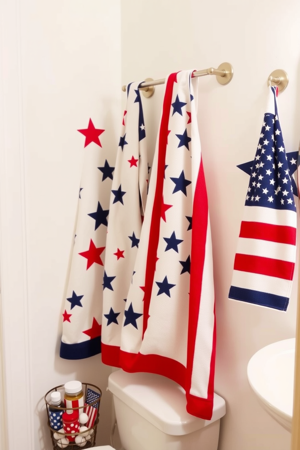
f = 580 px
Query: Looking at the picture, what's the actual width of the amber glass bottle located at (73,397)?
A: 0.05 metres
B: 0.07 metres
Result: A
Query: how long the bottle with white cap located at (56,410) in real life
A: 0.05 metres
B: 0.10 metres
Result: B
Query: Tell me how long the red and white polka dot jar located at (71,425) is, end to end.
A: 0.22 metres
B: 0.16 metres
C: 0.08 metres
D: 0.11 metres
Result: C
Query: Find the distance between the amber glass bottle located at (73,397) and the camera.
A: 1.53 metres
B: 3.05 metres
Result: A
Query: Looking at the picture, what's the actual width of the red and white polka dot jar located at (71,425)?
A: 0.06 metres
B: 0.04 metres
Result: B
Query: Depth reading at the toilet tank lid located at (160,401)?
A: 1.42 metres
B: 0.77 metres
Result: A
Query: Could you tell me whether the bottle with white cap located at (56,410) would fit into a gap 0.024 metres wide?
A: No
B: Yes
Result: A
